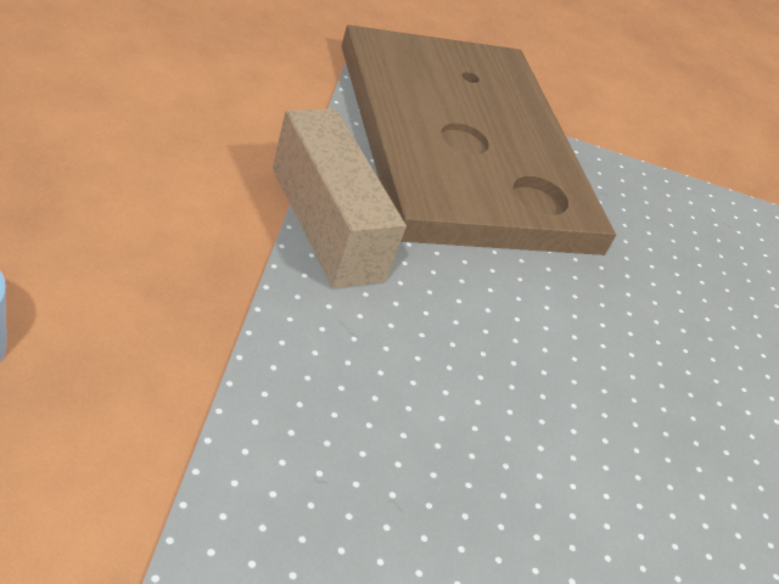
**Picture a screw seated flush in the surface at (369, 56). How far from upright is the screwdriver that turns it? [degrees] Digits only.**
0

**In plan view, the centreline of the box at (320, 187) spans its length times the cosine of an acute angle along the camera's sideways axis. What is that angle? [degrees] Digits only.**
66

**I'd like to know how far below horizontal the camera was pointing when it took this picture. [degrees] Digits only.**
43

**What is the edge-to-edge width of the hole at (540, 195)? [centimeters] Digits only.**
2.9

